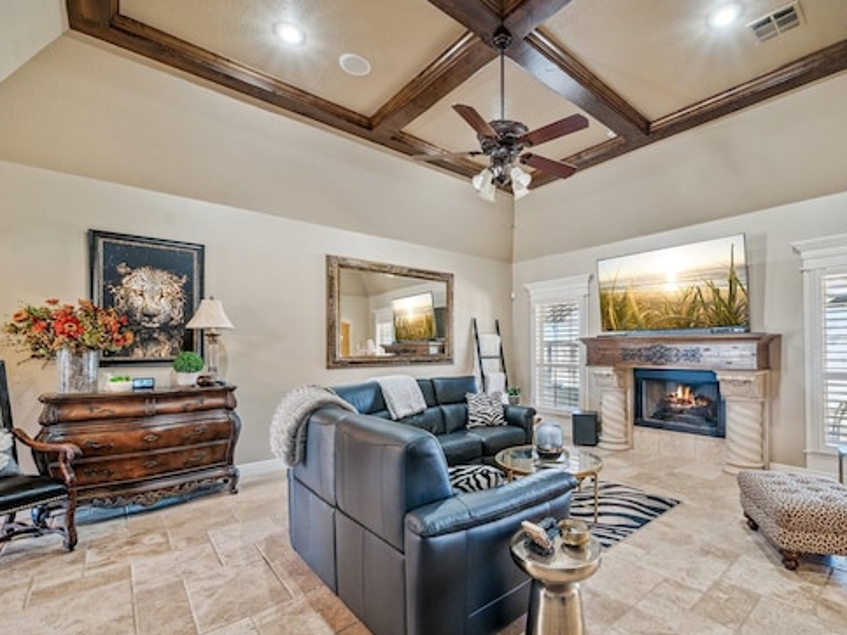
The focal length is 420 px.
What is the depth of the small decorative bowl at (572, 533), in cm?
171.1
